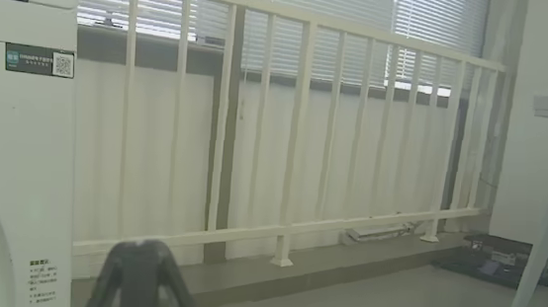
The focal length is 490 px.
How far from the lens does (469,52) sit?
2.687 meters

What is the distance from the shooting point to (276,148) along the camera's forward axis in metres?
1.743

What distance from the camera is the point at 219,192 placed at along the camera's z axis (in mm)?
1659

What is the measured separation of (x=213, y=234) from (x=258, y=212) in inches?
8.45

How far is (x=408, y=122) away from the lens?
7.256ft

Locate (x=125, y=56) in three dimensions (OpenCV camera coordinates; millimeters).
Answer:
(-424, -281, 1379)

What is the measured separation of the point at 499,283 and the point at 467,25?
1.242 metres

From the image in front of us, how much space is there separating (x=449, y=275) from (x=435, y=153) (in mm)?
547

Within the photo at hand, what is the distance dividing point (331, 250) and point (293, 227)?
26.9 centimetres

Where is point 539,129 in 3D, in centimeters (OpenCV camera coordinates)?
(119.5, -10.5, 260.9)

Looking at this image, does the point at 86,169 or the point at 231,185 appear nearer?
the point at 86,169

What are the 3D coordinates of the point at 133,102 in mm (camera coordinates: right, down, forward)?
(-410, -152, 1410)

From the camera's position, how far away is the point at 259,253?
1.852 meters

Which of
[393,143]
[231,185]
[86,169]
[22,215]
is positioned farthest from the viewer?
[393,143]

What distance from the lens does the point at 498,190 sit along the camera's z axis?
2712mm

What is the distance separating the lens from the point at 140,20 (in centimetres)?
137.6

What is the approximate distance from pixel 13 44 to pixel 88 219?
3.494 ft

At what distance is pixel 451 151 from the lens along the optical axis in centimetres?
247.8

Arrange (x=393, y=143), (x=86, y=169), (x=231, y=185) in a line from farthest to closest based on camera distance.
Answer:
1. (x=393, y=143)
2. (x=231, y=185)
3. (x=86, y=169)

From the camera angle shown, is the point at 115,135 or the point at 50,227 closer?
the point at 50,227

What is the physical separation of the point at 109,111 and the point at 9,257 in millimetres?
1047

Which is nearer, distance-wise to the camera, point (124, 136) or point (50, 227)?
point (50, 227)

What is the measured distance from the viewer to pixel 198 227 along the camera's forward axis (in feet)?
5.437
